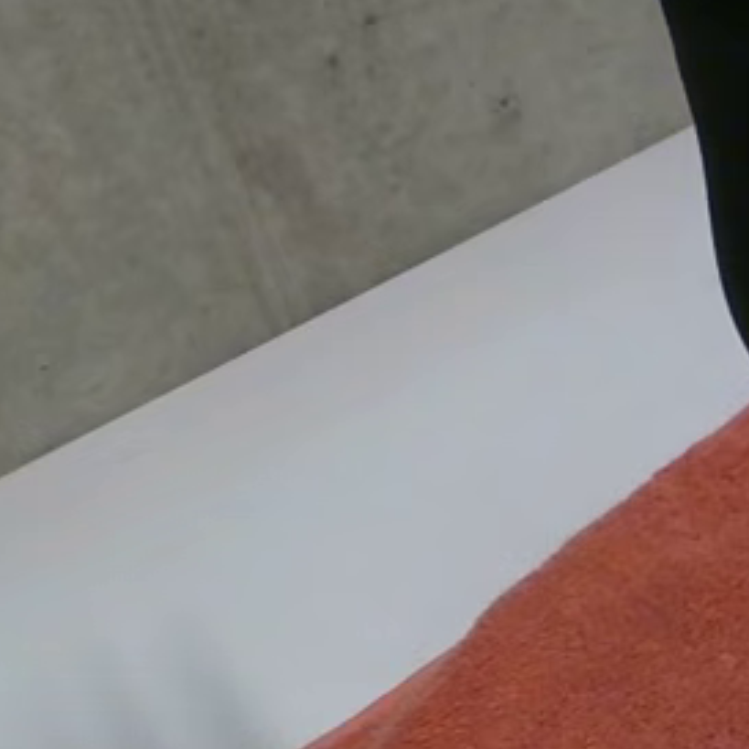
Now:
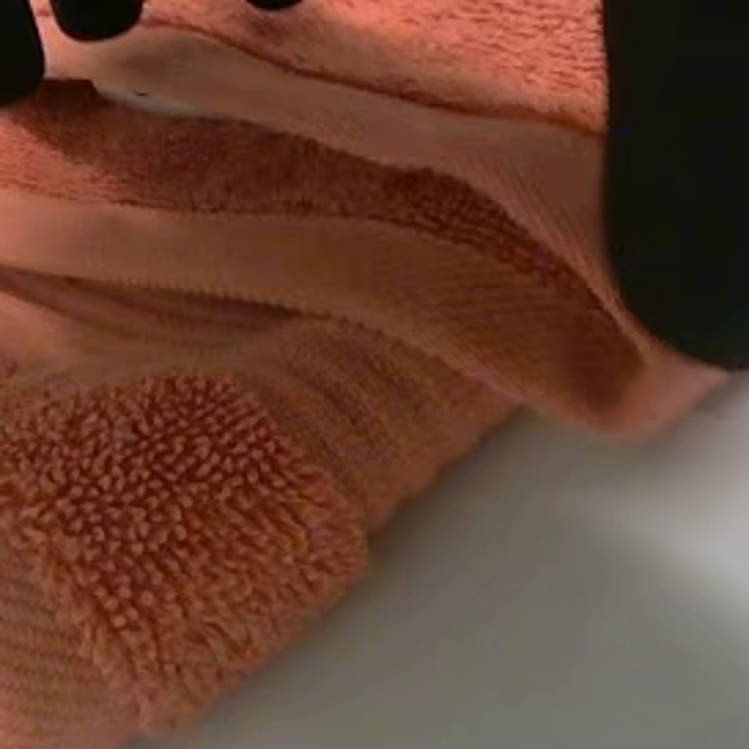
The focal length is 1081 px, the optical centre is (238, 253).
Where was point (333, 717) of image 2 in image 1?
out of view
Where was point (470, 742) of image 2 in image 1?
out of view
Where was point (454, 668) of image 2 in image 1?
out of view
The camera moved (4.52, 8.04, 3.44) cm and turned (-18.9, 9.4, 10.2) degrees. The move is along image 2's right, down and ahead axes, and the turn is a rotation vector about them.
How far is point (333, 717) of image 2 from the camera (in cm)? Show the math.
Same point in image 1: out of view, so can't triangulate
Depth ≈ 13.3 cm
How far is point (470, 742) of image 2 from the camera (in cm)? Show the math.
Same point in image 1: out of view, so can't triangulate
Depth ≈ 12.5 cm
